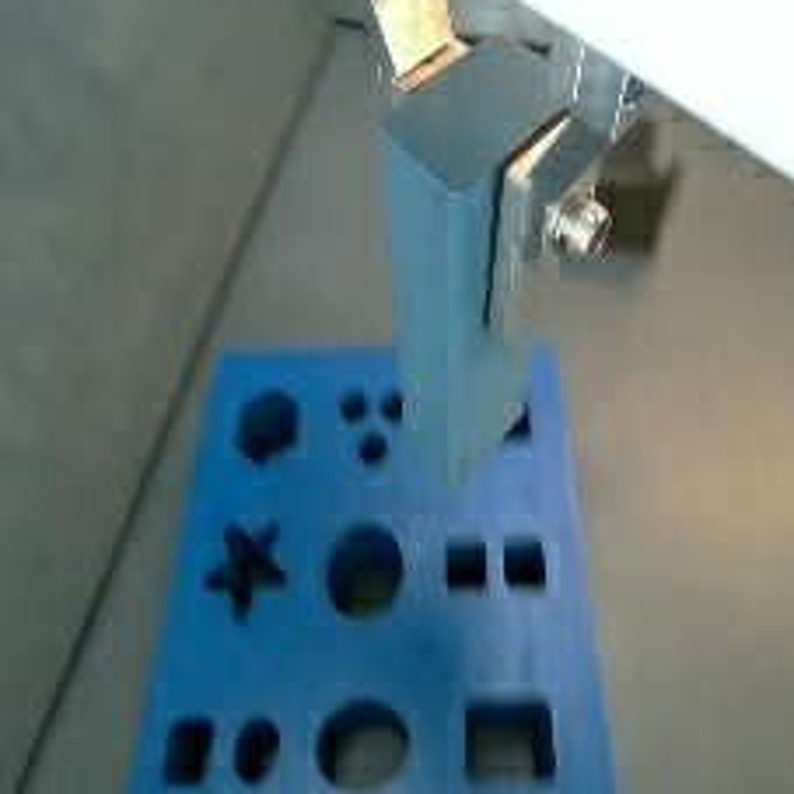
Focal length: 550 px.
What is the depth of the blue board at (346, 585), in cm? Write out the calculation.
Real size ≈ 22.4 cm
Edges: (173, 585), (585, 585)
Size in the image = 585 - 173 = 412 px
Depth = focal length × real size / size in the image = 550 × 22.4 / 412 = 29.9 cm
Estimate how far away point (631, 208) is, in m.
0.45
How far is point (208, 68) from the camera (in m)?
0.49
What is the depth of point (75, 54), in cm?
40.1
